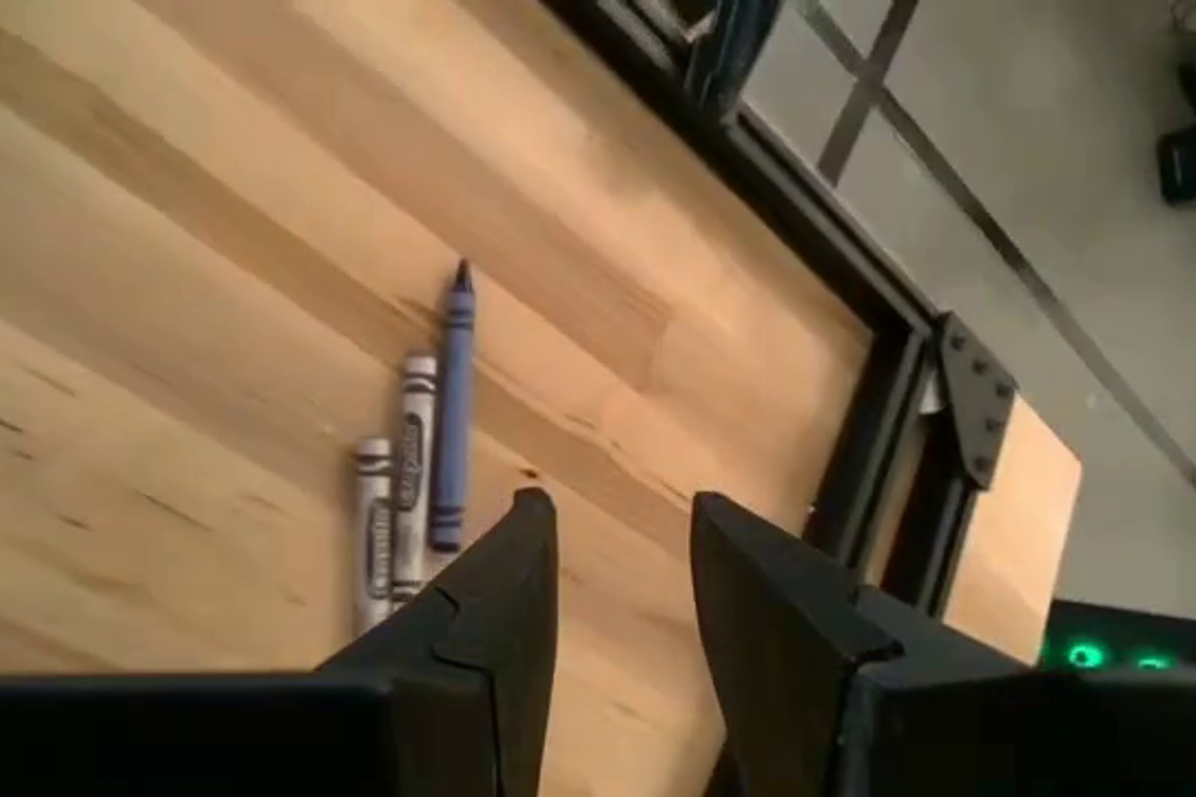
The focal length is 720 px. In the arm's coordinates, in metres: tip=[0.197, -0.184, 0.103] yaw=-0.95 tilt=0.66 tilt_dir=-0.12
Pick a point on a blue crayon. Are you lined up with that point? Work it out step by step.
Blue crayon: pixel (457, 368)
Where the gripper would land if lowered vertically: (414, 497)
Gap right in the image ≈ 0.012 m
Gap up in the image ≈ 0.039 m
Image right, in the arm's axes = (cos(yaw), sin(yaw)) = (cos(-0.95), sin(-0.95)) = (0.582, -0.813)
Image up, in the arm's axes = (-sin(yaw), cos(yaw)) = (0.813, 0.582)
Move = gap right × image right + gap up × image up = 0.012 × (0.582, -0.813) + 0.039 × (0.813, 0.582) = (0.039, 0.013) m
Goal = tip + move = (0.197, -0.184) + (0.039, 0.013) = (0.236, -0.171) m
Distance to move = √(0.039² + 0.013²) = 0.041 m
Lined up (within 0.02 m)? 0.041 ≥ 0.02, so no
